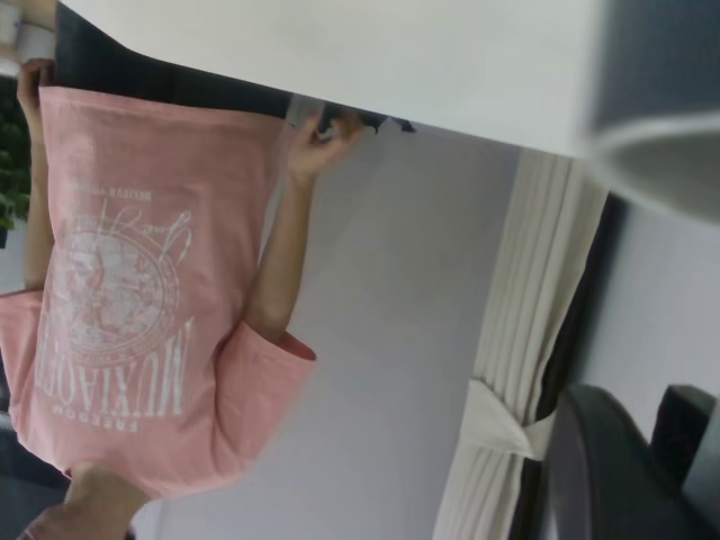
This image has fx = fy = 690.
Prompt: Is the point at (x=288, y=51) at less than 100 cm from the camera? Answer yes or no.
Response: yes

Prompt: What's the depth to the point at (x=375, y=370)?
Response: approximately 142.7 cm

Prompt: camera to the point at (x=545, y=239) distance pls
Response: approximately 102.3 cm

Prompt: how far past the point at (x=282, y=43) is the point at (x=505, y=485), depth-wise
Response: approximately 73.8 cm

Prompt: Say which is nearer to the lens: the point at (x=394, y=433) or the point at (x=667, y=262).
Response: the point at (x=667, y=262)

